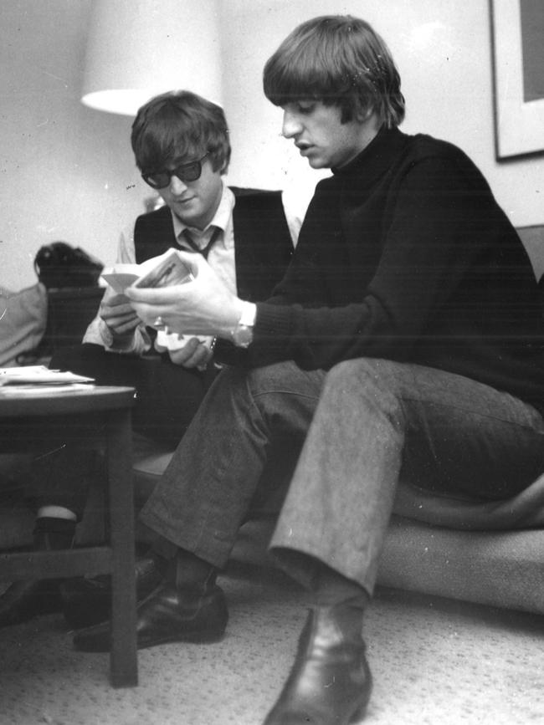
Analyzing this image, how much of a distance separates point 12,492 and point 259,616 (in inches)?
20.0

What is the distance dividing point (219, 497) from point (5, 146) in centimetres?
196

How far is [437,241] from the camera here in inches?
45.0

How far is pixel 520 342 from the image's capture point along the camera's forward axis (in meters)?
1.22

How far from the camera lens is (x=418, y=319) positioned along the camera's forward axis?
111cm

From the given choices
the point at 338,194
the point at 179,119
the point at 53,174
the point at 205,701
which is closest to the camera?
the point at 205,701

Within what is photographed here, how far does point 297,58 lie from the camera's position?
1271mm

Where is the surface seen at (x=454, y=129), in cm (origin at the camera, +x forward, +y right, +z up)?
(220, 47, 60)

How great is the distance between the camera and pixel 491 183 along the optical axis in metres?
2.12

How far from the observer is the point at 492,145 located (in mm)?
2123

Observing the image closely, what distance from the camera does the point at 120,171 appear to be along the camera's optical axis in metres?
2.99

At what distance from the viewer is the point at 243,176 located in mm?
2723

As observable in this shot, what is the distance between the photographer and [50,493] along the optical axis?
144 centimetres

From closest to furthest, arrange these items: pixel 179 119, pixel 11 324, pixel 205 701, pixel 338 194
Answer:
pixel 205 701, pixel 338 194, pixel 179 119, pixel 11 324

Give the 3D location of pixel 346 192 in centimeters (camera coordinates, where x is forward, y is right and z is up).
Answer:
(135, 12, 27)

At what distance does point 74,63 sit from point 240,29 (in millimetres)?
585

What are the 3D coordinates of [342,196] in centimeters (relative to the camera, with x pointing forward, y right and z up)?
(136, 11, 26)

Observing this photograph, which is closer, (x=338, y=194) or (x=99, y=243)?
(x=338, y=194)

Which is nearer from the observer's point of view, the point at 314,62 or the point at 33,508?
the point at 314,62

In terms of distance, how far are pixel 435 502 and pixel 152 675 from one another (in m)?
0.49

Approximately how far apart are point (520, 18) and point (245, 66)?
100 cm

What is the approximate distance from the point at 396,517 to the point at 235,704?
0.47 metres

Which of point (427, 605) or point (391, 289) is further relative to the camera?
point (427, 605)
